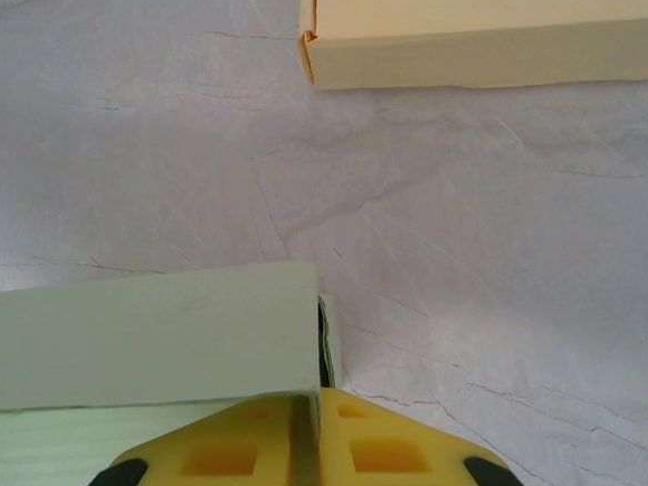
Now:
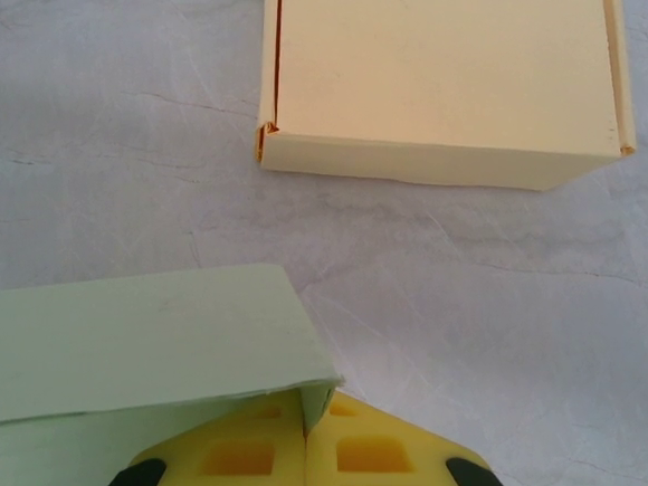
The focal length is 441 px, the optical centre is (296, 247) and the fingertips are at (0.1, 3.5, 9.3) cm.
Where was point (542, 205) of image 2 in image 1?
out of view
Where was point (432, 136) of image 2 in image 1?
[485, 23]
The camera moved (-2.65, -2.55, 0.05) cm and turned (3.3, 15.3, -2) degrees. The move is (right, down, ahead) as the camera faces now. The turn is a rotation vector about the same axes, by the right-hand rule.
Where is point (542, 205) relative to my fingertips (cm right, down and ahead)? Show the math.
Match in image 1: out of view, so can't triangulate
Depth by eye: about 21.6 cm
Right of the camera: about 12.2 cm
Down from the camera: about -2.1 cm
Offset = (right, down, depth) - fingertips = (12.2, -2.1, 21.6) - (0.1, 3.5, 9.3) = (12.1, -5.6, 12.3) cm
Between the fingers? no
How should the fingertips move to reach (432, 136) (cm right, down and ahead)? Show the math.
Match in image 1: (485, 23)
Lens distortion: small
With the camera's turn undone = (485, 23) rotated by (-3.3, -15.3, 2) degrees = (361, 73)
Parallax in x = 361 - 432 = -71 px
Pixels from centre = 361 - 296 = 65 px
Depth = (focal length * move right - pixels from centre * move ahead) / parallax = (441 * (-2.65) - 65 * 0.05) / (-71) = (-1168.65 - 3.25) / (-71) = -1171.9 / (-71) = 16.5 cm
Right of the camera = (x - centre x) * depth / focal length = (432 - 296) * 16.5 / 441 = 5.1 cm
Down from the camera = (y - centre y) * depth / focal length = (136 - 247) * 16.5 / 441 = -4.2 cm
Offset = (right, down, depth) - fingertips = (5.1, -4.2, 16.5) - (0.1, 3.5, 9.3) = (5.0, -7.7, 7.2) cm
Between the fingers? no
